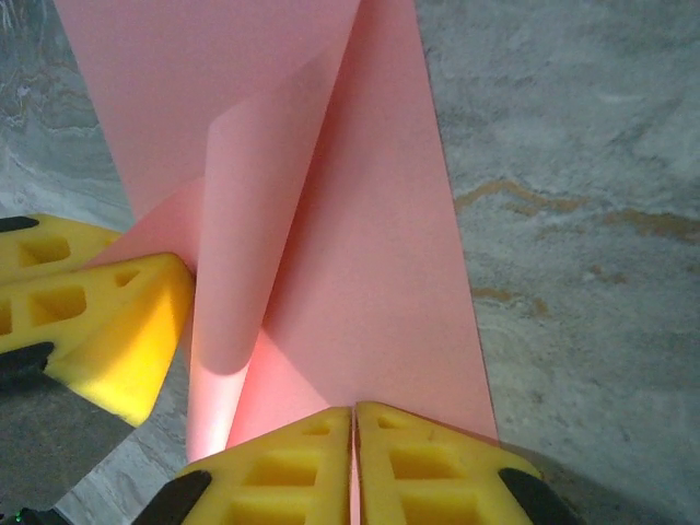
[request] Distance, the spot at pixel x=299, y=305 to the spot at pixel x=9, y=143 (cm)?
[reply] It comes to 15.8 centimeters.
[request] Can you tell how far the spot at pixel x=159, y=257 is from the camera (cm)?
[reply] Around 10.6 centimeters.
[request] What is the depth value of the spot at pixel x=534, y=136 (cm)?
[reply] Depth: 5.7 centimeters.
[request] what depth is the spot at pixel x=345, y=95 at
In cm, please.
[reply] Its depth is about 7.3 centimeters.
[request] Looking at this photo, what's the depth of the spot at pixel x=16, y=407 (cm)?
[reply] Estimated at 8.1 centimeters.
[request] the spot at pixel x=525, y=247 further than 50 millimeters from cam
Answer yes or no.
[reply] Yes
